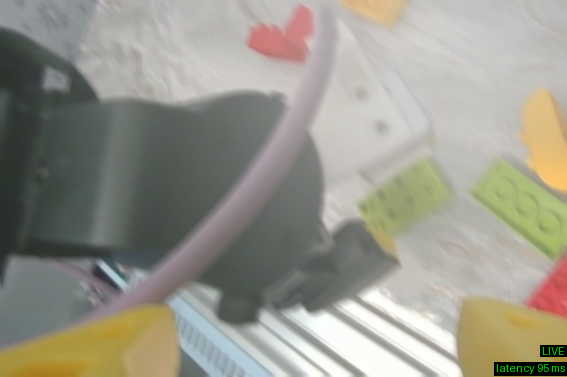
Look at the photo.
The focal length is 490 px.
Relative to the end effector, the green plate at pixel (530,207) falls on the right.
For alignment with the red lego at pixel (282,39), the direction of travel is left.
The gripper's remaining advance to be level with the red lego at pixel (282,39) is 354 mm.
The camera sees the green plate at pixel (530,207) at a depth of 298 mm.
